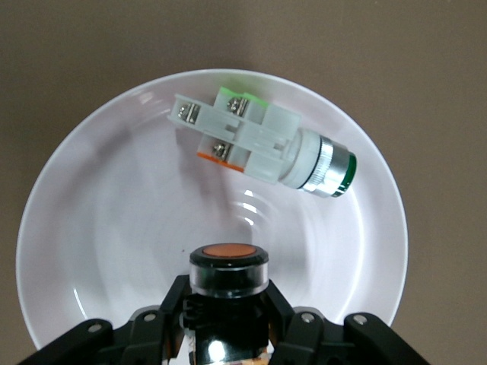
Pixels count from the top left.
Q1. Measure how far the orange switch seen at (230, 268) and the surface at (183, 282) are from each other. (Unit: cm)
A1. 4.3 cm

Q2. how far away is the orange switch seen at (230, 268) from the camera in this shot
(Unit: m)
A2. 0.118 m

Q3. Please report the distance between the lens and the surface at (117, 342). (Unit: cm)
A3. 10.8 cm

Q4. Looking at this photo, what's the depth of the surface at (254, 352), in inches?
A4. 4.5 in

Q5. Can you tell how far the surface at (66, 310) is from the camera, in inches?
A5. 5.5 in

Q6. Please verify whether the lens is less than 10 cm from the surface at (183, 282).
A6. no

